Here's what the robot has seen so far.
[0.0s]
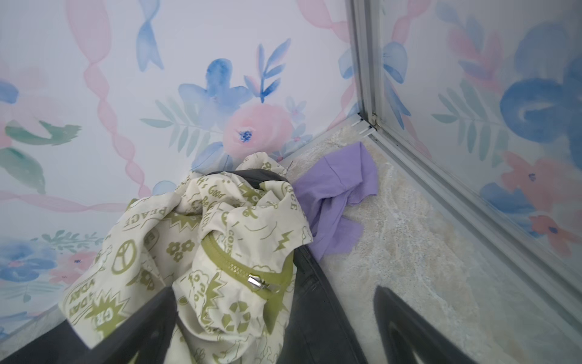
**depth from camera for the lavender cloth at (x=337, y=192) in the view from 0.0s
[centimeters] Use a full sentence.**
Measured from the camera, the lavender cloth at (x=337, y=192) in the view from 0.0s is 31.5 centimeters away.

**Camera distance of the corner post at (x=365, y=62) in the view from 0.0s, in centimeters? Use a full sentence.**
The corner post at (x=365, y=62) in the view from 0.0s has a depth from the camera of 36.2 centimeters.

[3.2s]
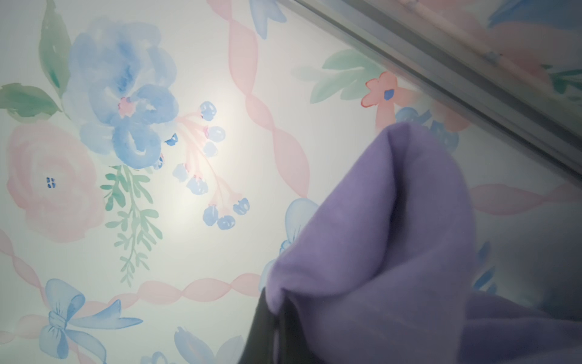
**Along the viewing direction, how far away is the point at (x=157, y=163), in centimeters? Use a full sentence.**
From the lens, the point at (x=157, y=163) is about 25.6 centimeters away.

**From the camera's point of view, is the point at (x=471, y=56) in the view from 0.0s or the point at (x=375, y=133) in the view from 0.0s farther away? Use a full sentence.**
Comparing the point at (x=471, y=56) in the view from 0.0s and the point at (x=375, y=133) in the view from 0.0s, the more distant object is the point at (x=375, y=133) in the view from 0.0s.

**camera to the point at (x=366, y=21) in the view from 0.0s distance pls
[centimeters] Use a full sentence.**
The depth at the point at (x=366, y=21) in the view from 0.0s is 31.7 centimeters.

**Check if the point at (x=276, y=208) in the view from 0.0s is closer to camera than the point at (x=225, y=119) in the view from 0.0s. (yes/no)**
Yes

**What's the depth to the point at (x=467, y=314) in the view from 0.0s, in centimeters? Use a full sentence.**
Seen from the camera, the point at (x=467, y=314) in the view from 0.0s lies at a depth of 21.9 centimeters.

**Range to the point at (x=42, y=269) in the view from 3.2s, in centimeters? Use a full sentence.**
The distance between the lens and the point at (x=42, y=269) in the view from 3.2s is 30.2 centimeters.

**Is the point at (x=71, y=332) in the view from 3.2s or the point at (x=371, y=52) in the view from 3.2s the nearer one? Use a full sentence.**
Measured from the camera, the closer of the point at (x=71, y=332) in the view from 3.2s and the point at (x=371, y=52) in the view from 3.2s is the point at (x=371, y=52) in the view from 3.2s.

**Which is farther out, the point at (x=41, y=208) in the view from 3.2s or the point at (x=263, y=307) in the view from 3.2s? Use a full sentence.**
Of the point at (x=41, y=208) in the view from 3.2s and the point at (x=263, y=307) in the view from 3.2s, the one sitting further away is the point at (x=41, y=208) in the view from 3.2s.

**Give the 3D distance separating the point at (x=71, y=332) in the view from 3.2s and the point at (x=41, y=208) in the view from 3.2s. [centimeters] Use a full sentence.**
Going straight from the point at (x=71, y=332) in the view from 3.2s to the point at (x=41, y=208) in the view from 3.2s covers 19.7 centimeters.

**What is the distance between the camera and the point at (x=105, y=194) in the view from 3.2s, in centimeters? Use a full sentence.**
The distance from the camera to the point at (x=105, y=194) in the view from 3.2s is 27.0 centimeters.

